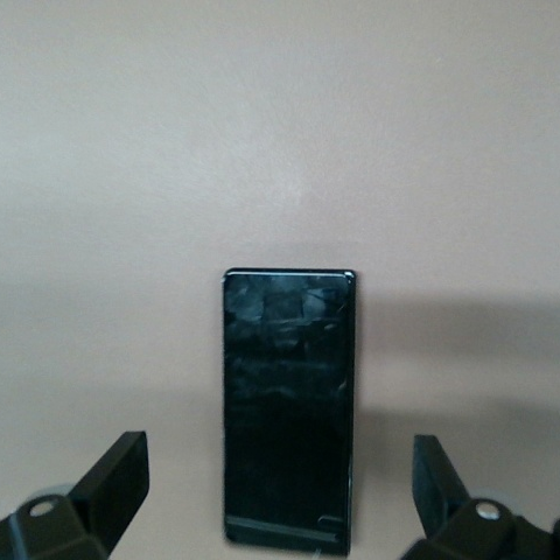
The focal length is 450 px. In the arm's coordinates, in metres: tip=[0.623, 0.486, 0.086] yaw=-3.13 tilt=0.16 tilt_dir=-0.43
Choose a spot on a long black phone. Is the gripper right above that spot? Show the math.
Long black phone: at (288, 403)
Going straight down, the gripper lands at: (313, 387)
Gap right in the image ≈ -0.013 m
Gap up in the image ≈ -0.009 m
Image right, in the arm's axes = (cos(yaw), sin(yaw)) = (cos(-3.13), sin(-3.13)) = (-1.000, -0.012)
Image up, in the arm's axes = (-sin(yaw), cos(yaw)) = (0.012, -1.000)
Move = gap right × image right + gap up × image up = -0.013 × (-1.000, -0.012) + (-0.009) × (0.012, -1.000) = (0.013, 0.009) m
Target = tip + move = (0.623, 0.486) + (0.013, 0.009) = (0.636, 0.495) m
Distance to move = √(0.013² + 0.009²) = 0.016 m
Lined up (within 0.02 m)? 0.016 < 0.02, so yes
